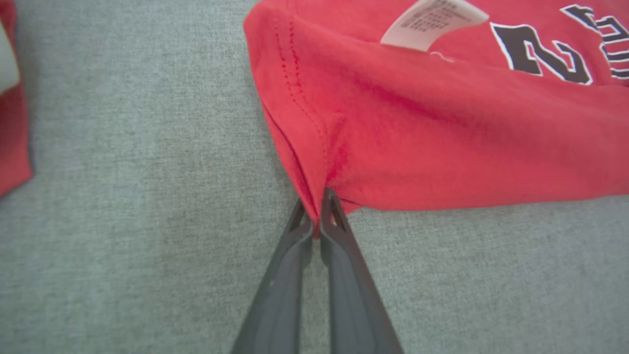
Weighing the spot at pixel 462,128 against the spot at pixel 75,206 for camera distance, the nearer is the spot at pixel 75,206.
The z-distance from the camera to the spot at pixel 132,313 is 7.8 centimetres.
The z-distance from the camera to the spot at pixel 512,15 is 14.6 centimetres.
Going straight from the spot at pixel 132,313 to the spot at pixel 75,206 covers 4.3 centimetres.
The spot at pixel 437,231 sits 10.0 centimetres from the camera.
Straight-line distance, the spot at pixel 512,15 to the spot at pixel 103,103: 23.2 centimetres.
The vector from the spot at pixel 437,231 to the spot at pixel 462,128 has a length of 4.9 centimetres.
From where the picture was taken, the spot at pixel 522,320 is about 10.0 centimetres away.
